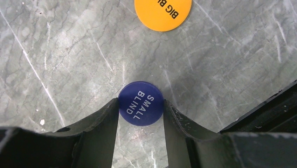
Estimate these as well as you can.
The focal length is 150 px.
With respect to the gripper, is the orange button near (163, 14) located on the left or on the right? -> right
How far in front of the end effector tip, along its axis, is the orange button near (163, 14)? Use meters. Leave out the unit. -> 0.047
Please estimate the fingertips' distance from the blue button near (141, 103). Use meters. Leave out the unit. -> 0.006
